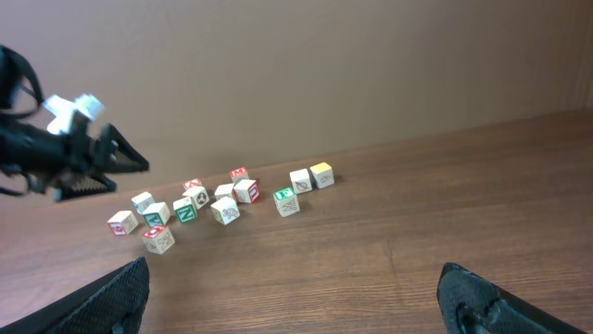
If x-coordinates increased from the right edge toward the left edge, would the red-faced cube seen at (x=246, y=188) have a lower x-coordinate than the bee-marked cube seen at (x=157, y=237)? Answer: yes
With the origin at the bee-marked cube seen at (x=157, y=237) and x increasing to the left in the image, is the red-faced cube seen at (x=246, y=188)'s x coordinate positive or negative? Answer: negative
